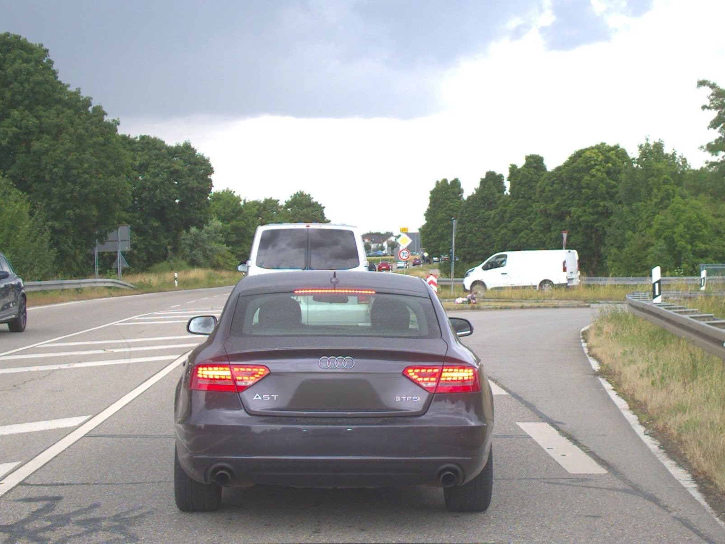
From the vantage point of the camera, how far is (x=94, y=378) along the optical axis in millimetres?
18811

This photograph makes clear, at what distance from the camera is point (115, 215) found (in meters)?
73.8

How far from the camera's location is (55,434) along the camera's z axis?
42.9 ft

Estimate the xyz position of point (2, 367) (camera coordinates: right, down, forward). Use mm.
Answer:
(-4718, 1250, 20359)

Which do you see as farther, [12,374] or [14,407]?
[12,374]

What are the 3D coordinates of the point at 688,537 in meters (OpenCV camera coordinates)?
(1.76, 1.42, 8.38)

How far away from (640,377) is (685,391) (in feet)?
10.1

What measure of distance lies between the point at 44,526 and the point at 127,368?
11.8m

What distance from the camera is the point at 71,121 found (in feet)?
231

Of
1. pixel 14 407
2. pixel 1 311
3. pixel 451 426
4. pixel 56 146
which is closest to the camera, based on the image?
pixel 451 426

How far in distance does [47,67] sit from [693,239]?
30455 millimetres

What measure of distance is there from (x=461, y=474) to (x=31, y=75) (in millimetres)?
65892

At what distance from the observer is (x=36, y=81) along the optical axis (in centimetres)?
7123

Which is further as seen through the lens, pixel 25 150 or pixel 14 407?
pixel 25 150

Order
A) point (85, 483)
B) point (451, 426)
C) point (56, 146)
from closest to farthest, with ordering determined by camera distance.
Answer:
point (451, 426) < point (85, 483) < point (56, 146)

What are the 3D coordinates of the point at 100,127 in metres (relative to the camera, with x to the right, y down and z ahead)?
(-12.11, -6.66, 71.86)

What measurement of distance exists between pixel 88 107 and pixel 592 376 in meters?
56.2

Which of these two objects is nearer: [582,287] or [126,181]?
[582,287]

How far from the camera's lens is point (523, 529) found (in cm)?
865

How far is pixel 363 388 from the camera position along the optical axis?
26.6 feet

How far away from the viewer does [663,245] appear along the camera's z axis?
252 feet

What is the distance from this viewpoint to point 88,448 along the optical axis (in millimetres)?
12058

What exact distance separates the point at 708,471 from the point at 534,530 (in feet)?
8.38
